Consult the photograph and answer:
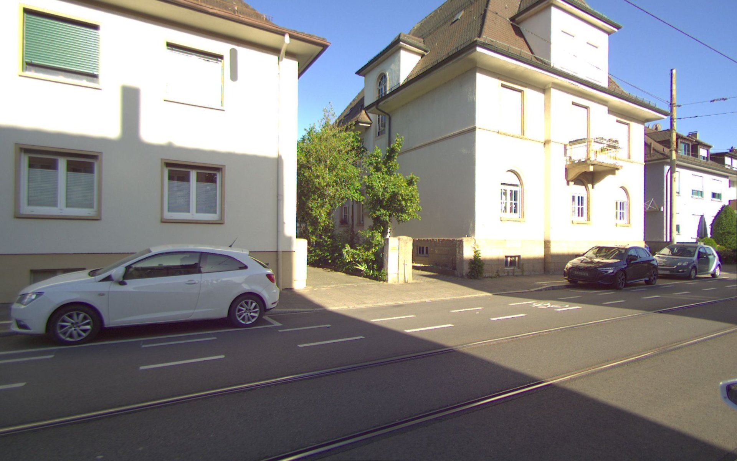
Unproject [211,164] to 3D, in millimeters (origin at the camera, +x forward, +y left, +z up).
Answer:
(9996, 4223, 1737)

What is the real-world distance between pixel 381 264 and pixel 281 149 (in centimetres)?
486

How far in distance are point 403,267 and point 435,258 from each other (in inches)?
161

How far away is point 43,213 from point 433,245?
43.1 feet

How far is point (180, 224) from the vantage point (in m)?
9.60

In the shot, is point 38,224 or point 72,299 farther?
point 38,224

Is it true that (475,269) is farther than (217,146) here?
Yes

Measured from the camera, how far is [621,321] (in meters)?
6.89

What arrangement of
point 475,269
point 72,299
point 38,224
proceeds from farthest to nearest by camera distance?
point 475,269, point 38,224, point 72,299

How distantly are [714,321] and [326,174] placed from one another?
14.1m

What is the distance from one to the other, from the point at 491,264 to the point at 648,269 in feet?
19.4

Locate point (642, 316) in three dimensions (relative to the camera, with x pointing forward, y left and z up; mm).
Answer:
(7415, -5314, -1562)

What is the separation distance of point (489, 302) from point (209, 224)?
7469 mm

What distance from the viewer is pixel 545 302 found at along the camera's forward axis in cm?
935

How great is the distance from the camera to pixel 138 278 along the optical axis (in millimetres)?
5961

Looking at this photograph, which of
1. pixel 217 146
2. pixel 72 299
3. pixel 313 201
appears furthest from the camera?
pixel 313 201

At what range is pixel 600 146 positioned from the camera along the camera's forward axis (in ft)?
56.2

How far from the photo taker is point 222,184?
10.1 meters

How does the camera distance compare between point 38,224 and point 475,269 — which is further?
point 475,269

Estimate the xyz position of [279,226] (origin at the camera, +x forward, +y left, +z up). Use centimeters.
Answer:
(1091, 264, 20)

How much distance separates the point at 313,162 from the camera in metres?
19.9

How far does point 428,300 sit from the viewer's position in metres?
10.0

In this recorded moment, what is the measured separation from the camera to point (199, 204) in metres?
10.1
